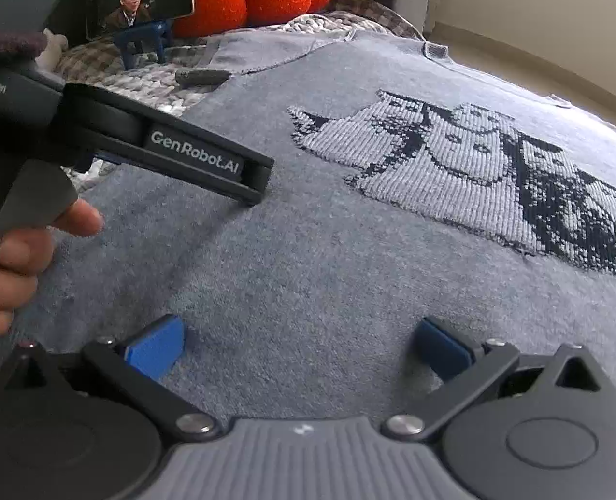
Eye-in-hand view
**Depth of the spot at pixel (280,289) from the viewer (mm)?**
166 millimeters

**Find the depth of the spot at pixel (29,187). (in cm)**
11.1 centimeters

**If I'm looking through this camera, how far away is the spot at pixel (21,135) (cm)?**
9.1 centimeters

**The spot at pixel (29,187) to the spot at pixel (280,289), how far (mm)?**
121 millimeters

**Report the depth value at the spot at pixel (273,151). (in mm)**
232 millimeters

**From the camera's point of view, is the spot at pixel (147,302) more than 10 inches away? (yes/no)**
no

